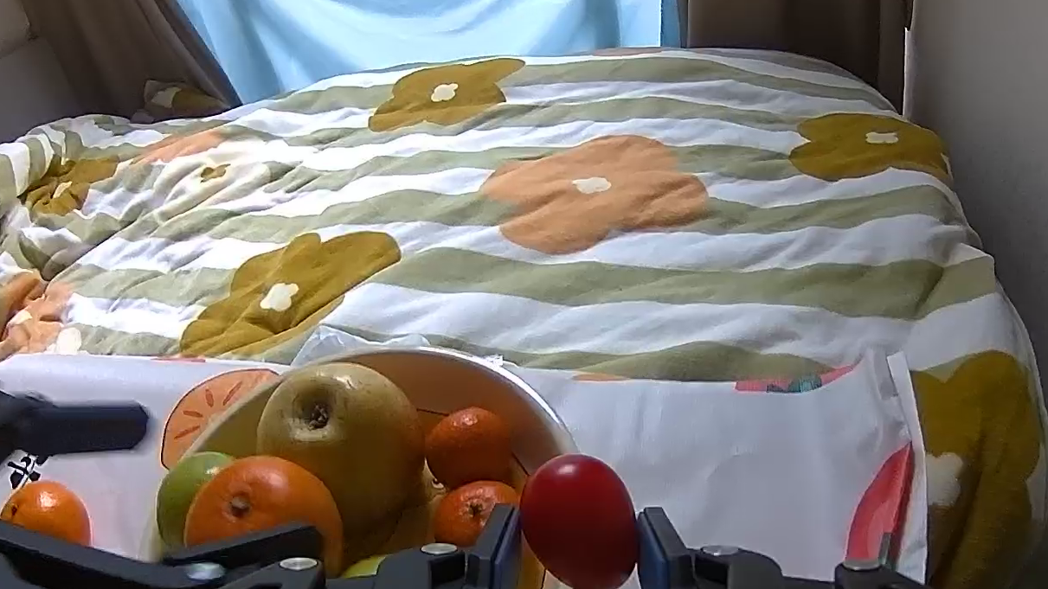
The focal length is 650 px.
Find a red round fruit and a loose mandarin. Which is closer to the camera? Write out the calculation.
Red round fruit: pixel (581, 521), depth ≈ 13.1 cm
Loose mandarin: pixel (47, 513), depth ≈ 24.0 cm
Depths: 13.1 < 24.0
Closer to the camera: red round fruit
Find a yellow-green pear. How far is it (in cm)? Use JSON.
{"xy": [341, 435], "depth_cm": 23.6}
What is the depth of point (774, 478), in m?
0.268
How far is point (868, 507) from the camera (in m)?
0.236
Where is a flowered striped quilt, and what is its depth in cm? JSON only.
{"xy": [566, 201], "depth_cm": 78.2}
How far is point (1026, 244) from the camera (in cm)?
75.8
